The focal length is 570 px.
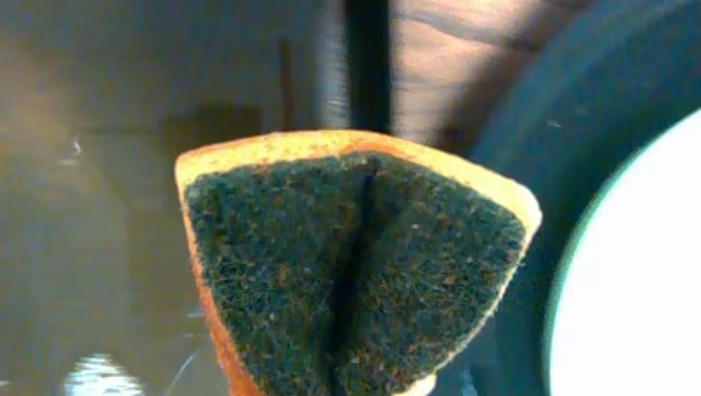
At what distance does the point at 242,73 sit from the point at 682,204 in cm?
16.7

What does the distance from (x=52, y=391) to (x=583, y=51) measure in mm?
201

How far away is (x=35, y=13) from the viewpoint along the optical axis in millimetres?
157

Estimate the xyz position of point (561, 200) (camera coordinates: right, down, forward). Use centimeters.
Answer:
(7.4, 0.1, 20.3)

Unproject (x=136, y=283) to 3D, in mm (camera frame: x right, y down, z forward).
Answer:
(-67, 27, 172)

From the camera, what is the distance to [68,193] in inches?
6.48

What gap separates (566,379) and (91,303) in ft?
0.549

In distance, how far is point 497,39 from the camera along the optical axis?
0.197m

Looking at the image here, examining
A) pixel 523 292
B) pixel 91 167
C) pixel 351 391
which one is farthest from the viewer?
pixel 523 292

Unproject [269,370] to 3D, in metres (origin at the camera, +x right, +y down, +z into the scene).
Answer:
(-0.012, 0.025, 0.081)

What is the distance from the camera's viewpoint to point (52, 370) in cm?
16.9

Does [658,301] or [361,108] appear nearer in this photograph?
[361,108]

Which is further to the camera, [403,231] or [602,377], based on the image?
[602,377]

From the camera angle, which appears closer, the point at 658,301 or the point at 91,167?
the point at 91,167

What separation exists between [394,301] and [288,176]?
0.025m

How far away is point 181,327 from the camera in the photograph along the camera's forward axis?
0.177 m

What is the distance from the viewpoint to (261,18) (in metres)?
0.173

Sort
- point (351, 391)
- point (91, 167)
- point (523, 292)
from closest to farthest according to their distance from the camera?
1. point (351, 391)
2. point (91, 167)
3. point (523, 292)

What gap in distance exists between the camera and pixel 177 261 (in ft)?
0.574

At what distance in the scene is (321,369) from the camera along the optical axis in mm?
83

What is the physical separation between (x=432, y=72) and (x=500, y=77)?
2.5 centimetres

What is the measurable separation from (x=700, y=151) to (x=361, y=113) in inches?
5.06

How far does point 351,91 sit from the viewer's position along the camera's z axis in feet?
0.599
